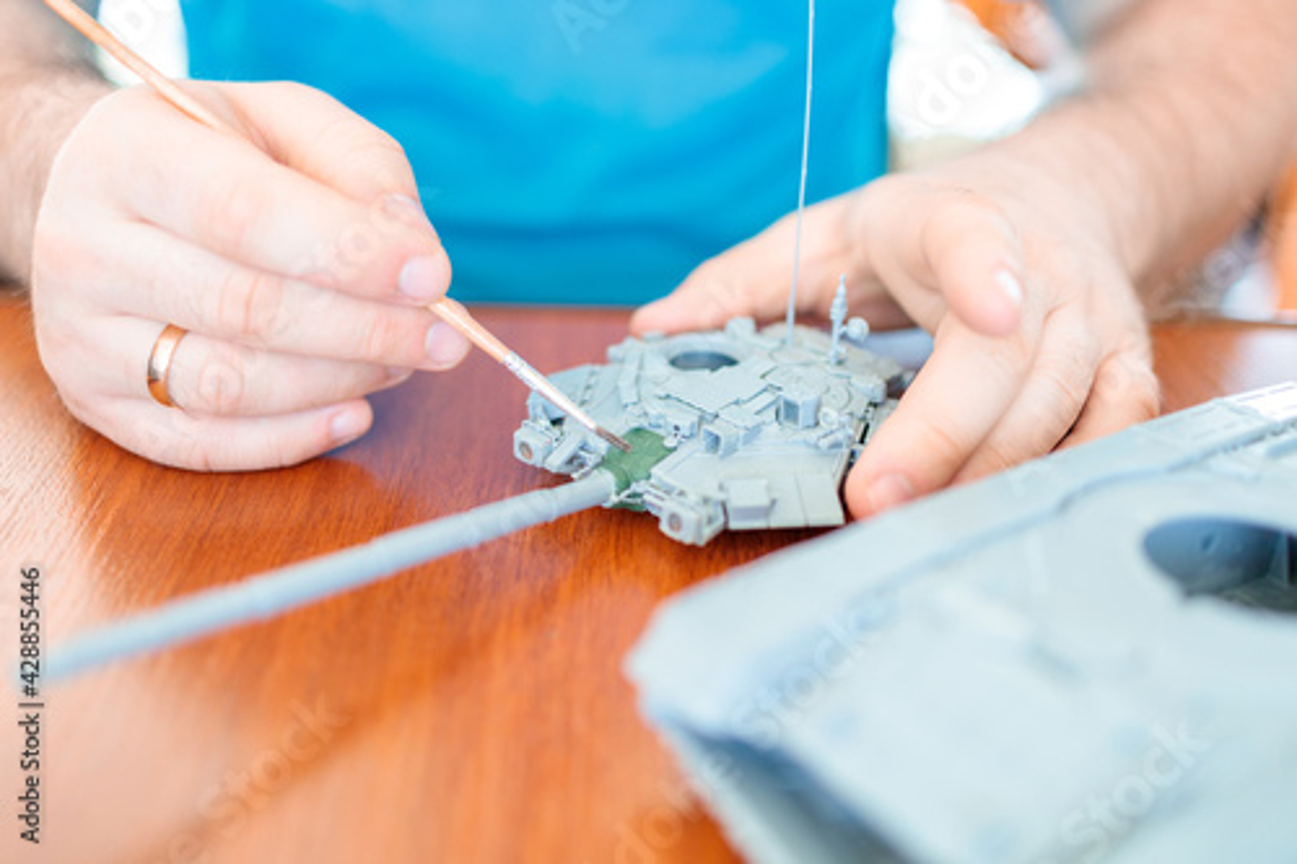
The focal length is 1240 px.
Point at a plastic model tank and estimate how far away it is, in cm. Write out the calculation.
Pixel: (722, 424)
Edges: (514, 444), (893, 403)
Span in pixels = √((893 - 514)² + (444 - 403)²) = 381 px
True span ≈ 9.4 cm
Distance from the camera = focal length · true span / span in pixels = 1240 · 9.4 / 381 = 30.6 cm
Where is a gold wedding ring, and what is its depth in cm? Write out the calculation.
Pixel: (164, 364)
Edges: (156, 400), (172, 325)
Span in pixels = √((172 - 156)² + (400 - 325)²) = 77 px
True span ≈ 1.9 cm
Distance from the camera = focal length · true span / span in pixels = 1240 · 1.9 / 77 = 30.6 cm
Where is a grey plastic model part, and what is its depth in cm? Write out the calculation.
Pixel: (320, 577)
Edges: (50, 665), (610, 483)
Span in pixels = √((610 - 50)² + (665 - 483)²) = 589 px
True span ≈ 11.4 cm
Distance from the camera = focal length · true span / span in pixels = 1240 · 11.4 / 589 = 24.0 cm
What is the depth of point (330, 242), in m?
0.29
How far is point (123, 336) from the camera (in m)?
0.32
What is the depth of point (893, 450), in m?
0.30
